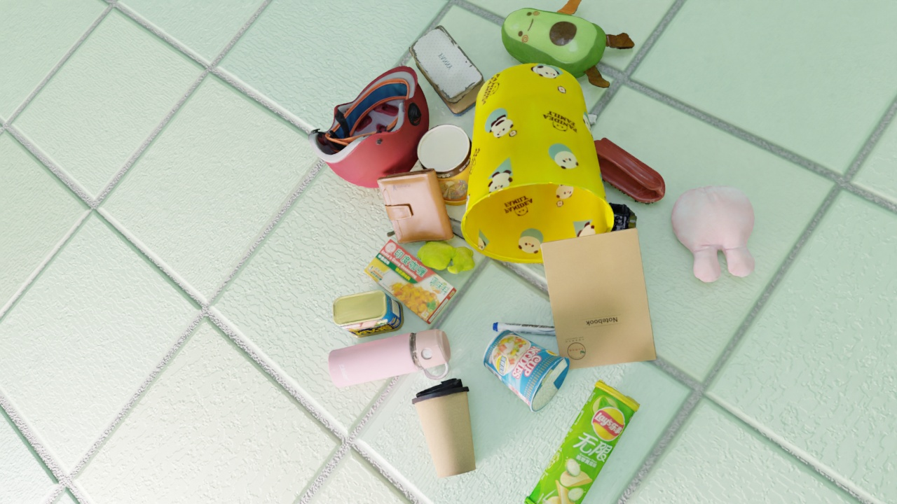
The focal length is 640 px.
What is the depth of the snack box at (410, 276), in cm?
113.0
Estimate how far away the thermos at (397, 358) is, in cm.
107.5
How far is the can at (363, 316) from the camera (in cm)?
110.0
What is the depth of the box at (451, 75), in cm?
123.4
